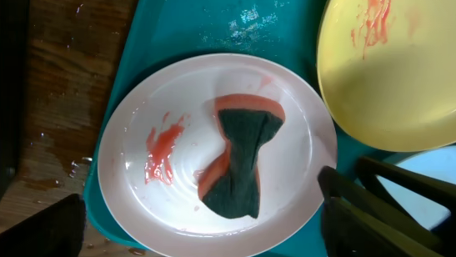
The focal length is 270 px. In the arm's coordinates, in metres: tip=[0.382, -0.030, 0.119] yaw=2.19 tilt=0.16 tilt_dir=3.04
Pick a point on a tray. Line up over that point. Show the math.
Tray: at (240, 7)
Spot straight below the gripper: (187, 106)
Offset right in the image ≈ 0.037 m
Offset up in the image ≈ 0.071 m
Image right, in the arm's axes = (cos(yaw), sin(yaw)) = (cos(2.19), sin(2.19)) = (-0.580, 0.814)
Image up, in the arm's axes = (-sin(yaw), cos(yaw)) = (-0.814, -0.580)
Move = offset right * image right + offset up * image up = 0.037 * (-0.580, 0.814) + 0.071 * (-0.814, -0.580) = (-0.079, -0.011) m
Target = tip + move = (0.382, -0.030) + (-0.079, -0.011) = (0.303, -0.041) m
Length of the move = sqrt((-0.079)^2 + (-0.011)^2) = 0.080 m
Already lined up (within 0.02 m)? 0.080 >= 0.02, so no
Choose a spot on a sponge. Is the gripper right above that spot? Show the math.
Sponge: at (251, 116)
Spot straight below the gripper: (187, 106)
Offset right in the image ≈ 0.041 m
Offset up in the image ≈ 0.001 m
Image right, in the arm's axes = (cos(yaw), sin(yaw)) = (cos(2.19), sin(2.19)) = (-0.580, 0.814)
Image up, in the arm's axes = (-sin(yaw), cos(yaw)) = (-0.814, -0.580)
Move = offset right * image right + offset up * image up = 0.041 * (-0.580, 0.814) + 0.001 * (-0.814, -0.580) = (-0.025, 0.033) m
Target = tip + move = (0.382, -0.030) + (-0.025, 0.033) = (0.357, 0.003) m
Length of the move = sqrt((-0.025)^2 + 0.033^2) = 0.041 m
Lined up (within 0.02 m)? 0.041 >= 0.02, so no
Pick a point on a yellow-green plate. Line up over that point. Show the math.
Yellow-green plate: at (393, 50)
Spot straight below the gripper: (187, 106)
Offset right in the image ≈ 0.158 m
Offset up in the image ≈ 0.043 m
Image right, in the arm's axes = (cos(yaw), sin(yaw)) = (cos(2.19), sin(2.19)) = (-0.580, 0.814)
Image up, in the arm's axes = (-sin(yaw), cos(yaw)) = (-0.814, -0.580)
Move = offset right * image right + offset up * image up = 0.158 * (-0.580, 0.814) + 0.043 * (-0.814, -0.580) = (-0.127, 0.104) m
Target = tip + move = (0.382, -0.030) + (-0.127, 0.104) = (0.255, 0.074) m
Length of the move = sqrt((-0.127)^2 + 0.104^2) = 0.164 m
Already lined up (within 0.02 m)? 0.164 >= 0.02, so no
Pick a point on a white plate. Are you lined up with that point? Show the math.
White plate: at (158, 211)
Spot straight below the gripper: (187, 106)
Offset right in the image ≈ -0.027 m
Offset up in the image ≈ -0.098 m
Image right, in the arm's axes = (cos(yaw), sin(yaw)) = (cos(2.19), sin(2.19)) = (-0.580, 0.814)
Image up, in the arm's axes = (-sin(yaw), cos(yaw)) = (-0.814, -0.580)
Move = offset right * image right + offset up * image up = -0.027 * (-0.580, 0.814) + (-0.098) * (-0.814, -0.580) = (0.095, 0.035) m
Target = tip + move = (0.382, -0.030) + (0.095, 0.035) = (0.477, 0.005) m
Length of the move = sqrt(0.095^2 + 0.035^2) = 0.101 m
Lined up (within 0.02 m)? 0.101 >= 0.02, so no
